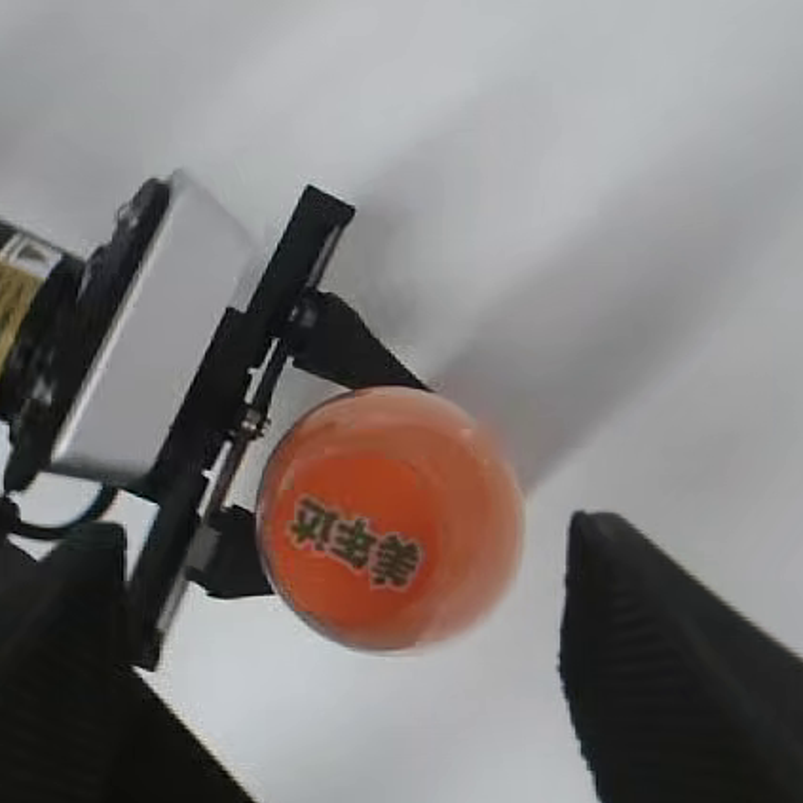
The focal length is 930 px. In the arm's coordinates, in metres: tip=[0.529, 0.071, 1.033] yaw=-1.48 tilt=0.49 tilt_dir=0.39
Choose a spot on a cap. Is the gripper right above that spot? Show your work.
Cap: at (392, 521)
Going straight down, the gripper lands at: (374, 559)
Gap right in the picture ≈ 0.003 m
Gap up in the picture ≈ 0.006 m
Picture right, in the arm's axes = (cos(yaw), sin(yaw)) = (cos(-1.48), sin(-1.48)) = (0.091, -0.996)
Picture up, in the arm's axes = (-sin(yaw), cos(yaw)) = (0.996, 0.091)
Move = gap right * picture right + gap up * picture up = 0.003 * (0.091, -0.996) + 0.006 * (0.996, 0.091) = (0.006, -0.002) m
Target = tip + move = (0.529, 0.071) + (0.006, -0.002) = (0.535, 0.069) m
Distance to move = sqrt(0.006^2 + (-0.002)^2) = 0.006 m
Lined up (within 0.02 m)? 0.006 < 0.02, so yes
